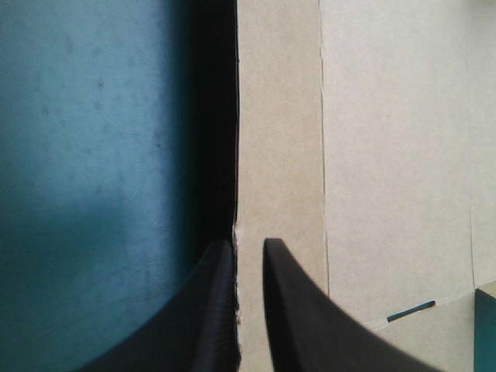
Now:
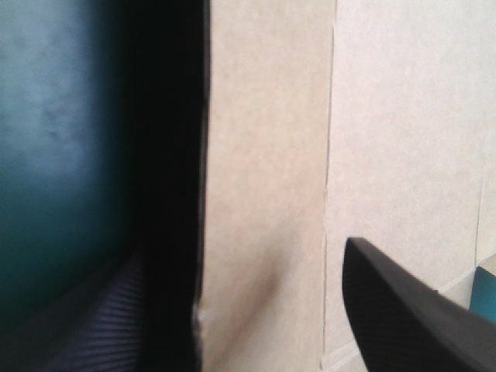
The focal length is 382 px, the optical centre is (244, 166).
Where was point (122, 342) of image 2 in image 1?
on the gripper
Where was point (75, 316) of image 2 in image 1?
on the gripper
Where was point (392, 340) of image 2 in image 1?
on the gripper
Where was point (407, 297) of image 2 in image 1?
on the gripper
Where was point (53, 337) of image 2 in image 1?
on the gripper
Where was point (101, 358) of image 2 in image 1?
on the gripper
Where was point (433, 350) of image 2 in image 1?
on the gripper
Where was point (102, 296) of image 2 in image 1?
on the gripper
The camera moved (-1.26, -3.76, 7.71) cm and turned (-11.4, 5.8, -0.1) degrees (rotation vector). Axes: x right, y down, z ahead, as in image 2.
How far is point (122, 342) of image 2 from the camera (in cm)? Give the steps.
Match in image 1: it moves with the camera, so can't triangulate
Estimated depth ≈ 9.4 cm
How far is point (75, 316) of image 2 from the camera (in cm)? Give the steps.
Match in image 1: it moves with the camera, so can't triangulate
Estimated depth ≈ 7.7 cm
